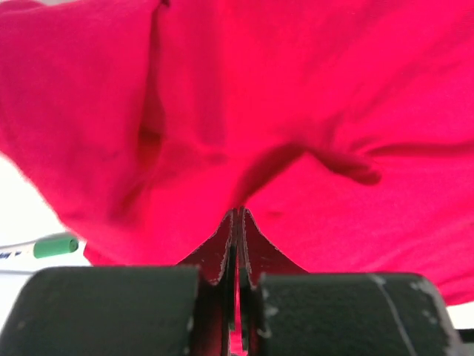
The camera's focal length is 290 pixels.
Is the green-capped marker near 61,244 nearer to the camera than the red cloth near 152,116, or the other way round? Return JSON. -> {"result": "red cloth"}
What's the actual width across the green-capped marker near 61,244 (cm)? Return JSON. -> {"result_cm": 1.5}
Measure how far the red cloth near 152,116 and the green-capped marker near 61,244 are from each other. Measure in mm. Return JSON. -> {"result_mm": 134}
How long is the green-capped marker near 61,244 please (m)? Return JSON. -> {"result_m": 0.032}
